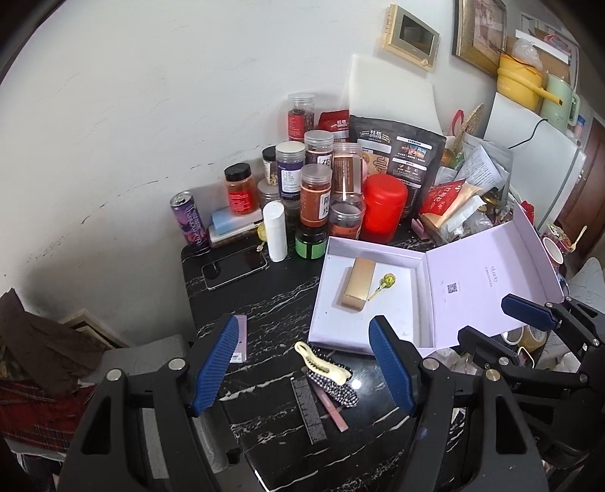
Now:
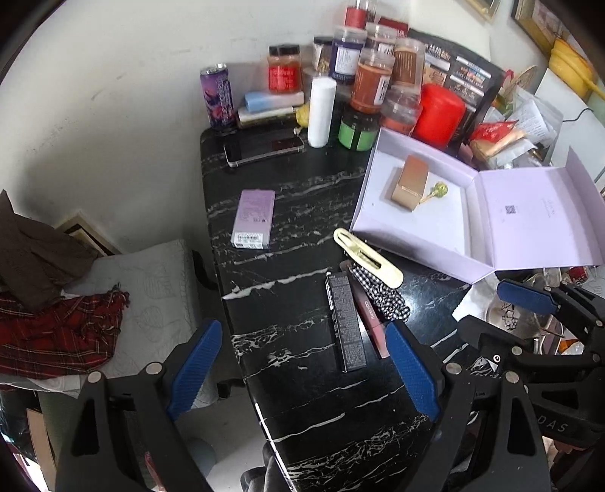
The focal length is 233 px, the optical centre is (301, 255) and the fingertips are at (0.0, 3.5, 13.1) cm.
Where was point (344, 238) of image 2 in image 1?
[302, 349]
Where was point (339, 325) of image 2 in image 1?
[303, 414]
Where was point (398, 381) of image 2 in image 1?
[357, 444]
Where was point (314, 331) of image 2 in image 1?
[287, 418]
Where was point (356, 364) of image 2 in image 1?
[319, 438]
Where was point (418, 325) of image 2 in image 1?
[369, 404]
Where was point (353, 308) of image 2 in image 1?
[312, 401]
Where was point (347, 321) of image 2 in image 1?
[309, 411]
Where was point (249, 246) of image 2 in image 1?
[233, 362]
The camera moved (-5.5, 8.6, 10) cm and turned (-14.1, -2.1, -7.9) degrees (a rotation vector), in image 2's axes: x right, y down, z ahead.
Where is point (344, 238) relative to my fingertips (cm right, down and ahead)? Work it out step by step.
Same point in image 1: (302, 349)
Lens distortion: too large to triangulate
Depth ≈ 29.6 cm
Right of the camera = (x - centre x) · depth / focal length = (344 - 301) · 29.6 / 233 = 5.5 cm
Down from the camera = (y - centre y) · depth / focal length = (238 - 255) · 29.6 / 233 = -2.2 cm
From the fingertips = (right, down, depth) - fingertips = (5.5, -2.2, 29.6) - (0.0, 3.5, 13.1) = (5.5, -5.7, 16.5) cm
Is that point where the fingertips would close? no
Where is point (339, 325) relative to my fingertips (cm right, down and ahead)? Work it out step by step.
Same point in image 1: (303, 414)
Lens distortion: too large to triangulate
Depth ≈ 24.7 cm
Right of the camera ≈ 4.2 cm
Down from the camera ≈ 7.7 cm
From the fingertips = (right, down, depth) - fingertips = (4.2, 7.7, 24.7) - (0.0, 3.5, 13.1) = (4.2, 4.2, 11.6) cm
Is that point where the fingertips would close? no
